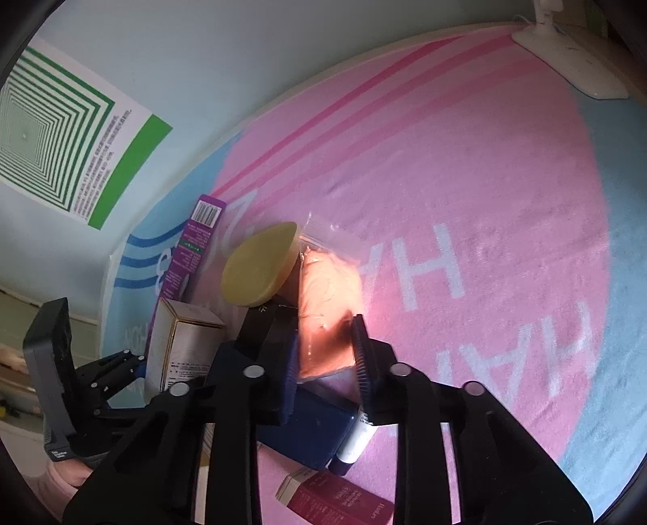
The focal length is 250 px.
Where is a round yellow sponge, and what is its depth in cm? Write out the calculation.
Location: (259, 267)
Edges: (234, 303), (288, 222)
Apparent span = √((288 - 234)² + (303 - 222)²) = 97 px
Physical span ≈ 6.9 cm
Distance = focal length · physical span / apparent span = 250 · 6.9 / 97 = 17.8 cm
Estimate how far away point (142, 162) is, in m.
0.369
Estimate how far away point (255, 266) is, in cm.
16.8
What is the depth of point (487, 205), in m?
0.128
